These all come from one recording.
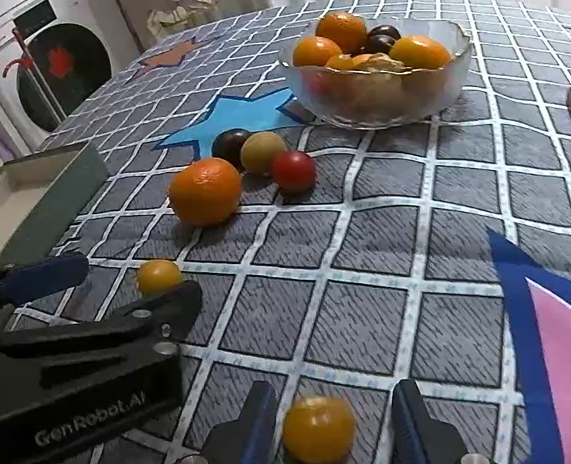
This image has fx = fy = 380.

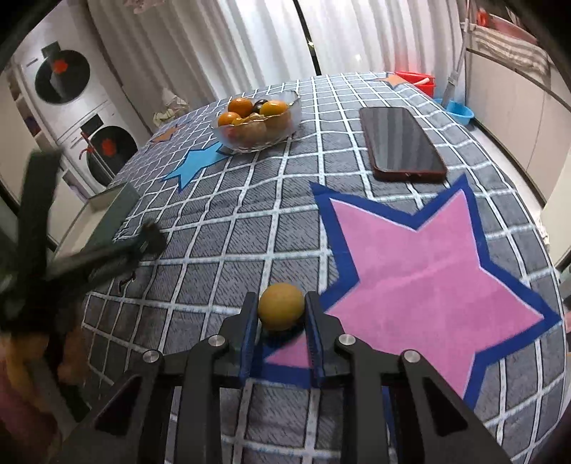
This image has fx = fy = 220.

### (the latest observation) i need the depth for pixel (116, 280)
7.8 in

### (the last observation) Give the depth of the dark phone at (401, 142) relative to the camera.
7.3 in

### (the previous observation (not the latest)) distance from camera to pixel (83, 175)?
10.7 in

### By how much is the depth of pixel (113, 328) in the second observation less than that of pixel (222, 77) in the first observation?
8.5 in

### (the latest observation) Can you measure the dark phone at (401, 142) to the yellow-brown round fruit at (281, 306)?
8.0 in

